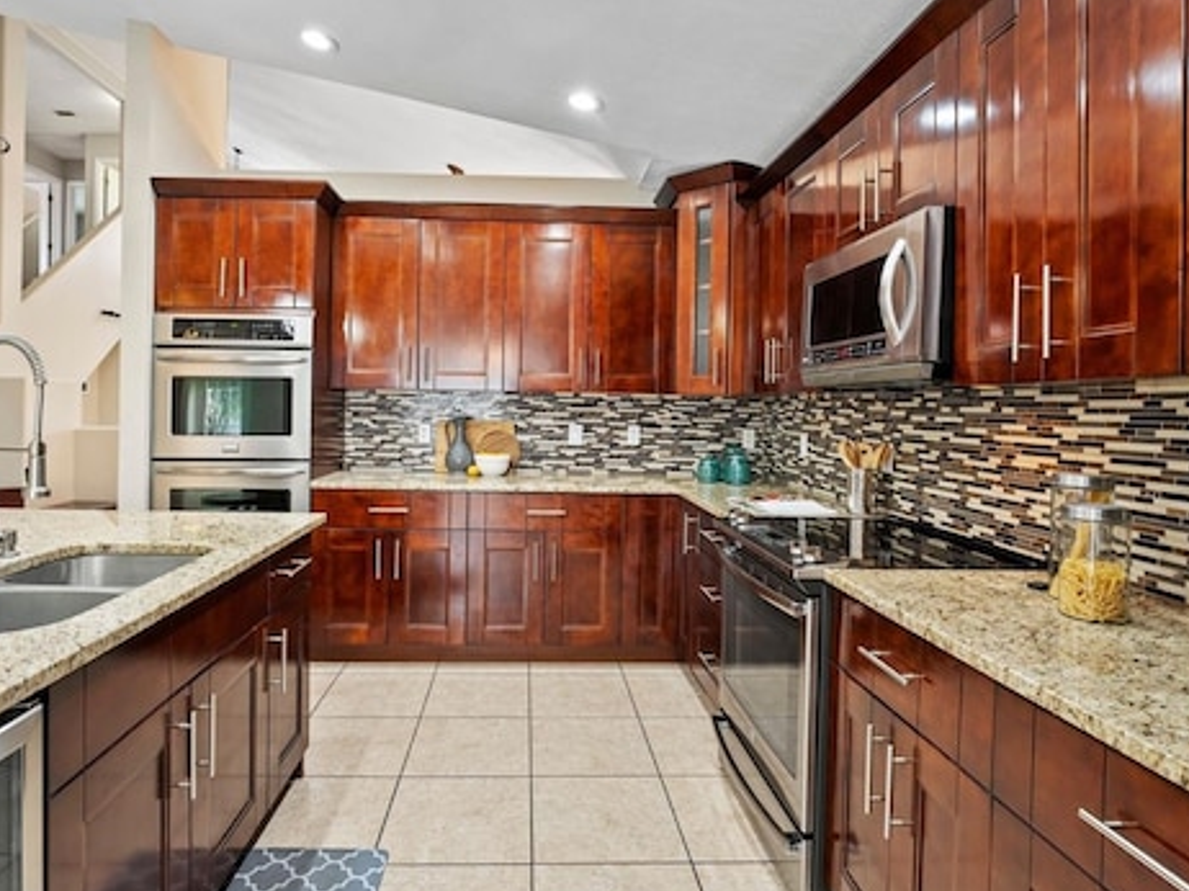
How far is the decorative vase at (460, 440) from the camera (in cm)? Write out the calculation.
Endpoints: (459, 414), (459, 474)
Actual size ≈ 34.1 cm
Size in pixels = 474 - 414 = 60 px
Focal length ≈ 730 px
Distance from the camera = focal length · actual size / size in pixels = 730 · 34.1 / 60 = 414.9 cm
